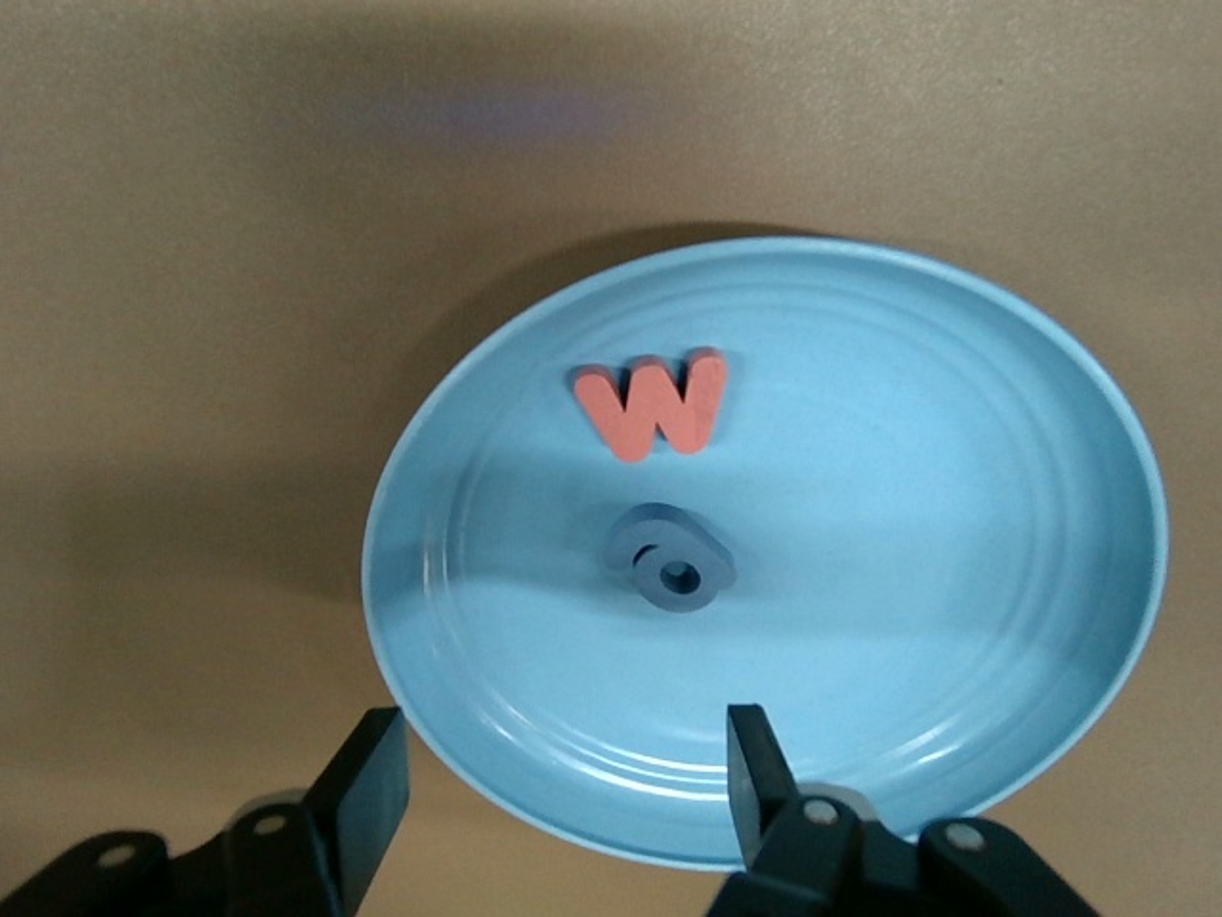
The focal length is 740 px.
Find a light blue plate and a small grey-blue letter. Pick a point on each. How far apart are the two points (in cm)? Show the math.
Light blue plate: pixel (917, 633), depth ≈ 21.2 cm
Small grey-blue letter: pixel (673, 562), depth ≈ 20.1 cm
Difference in the image plane ≈ 7.5 cm
Depth difference = 21.2 − 20.1 = 1.1 cm
Total distance = √(difference in the image plane² + depth difference²) = √(7.5² + 1.1²) = 7.6 cm
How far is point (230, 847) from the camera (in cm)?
10.5
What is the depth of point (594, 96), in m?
0.153
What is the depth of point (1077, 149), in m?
0.154
